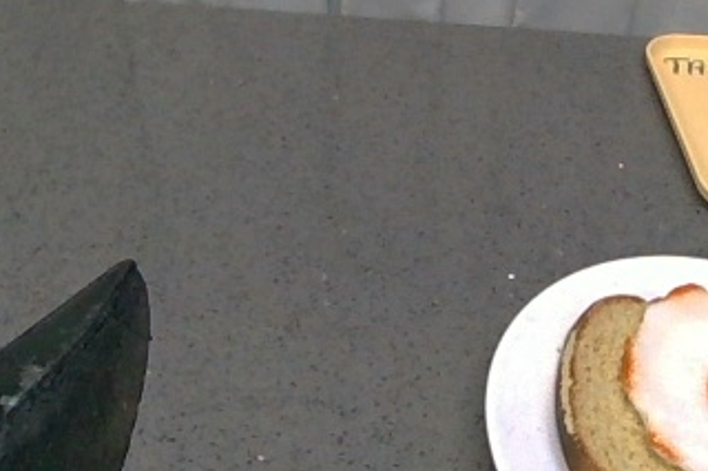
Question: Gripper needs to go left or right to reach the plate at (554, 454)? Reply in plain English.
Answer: For alignment with the plate at (554, 454), the direction of travel is right.

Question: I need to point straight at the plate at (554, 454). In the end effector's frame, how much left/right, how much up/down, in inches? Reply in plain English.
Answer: The in-plane displacement from the gripper axis to the plate at (554, 454) amounts to 1.6 in right and 9.2 in down.

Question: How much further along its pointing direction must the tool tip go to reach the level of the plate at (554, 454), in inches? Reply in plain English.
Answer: The approach-axis offset between the TCP and the plate at (554, 454) is 6.8 in.

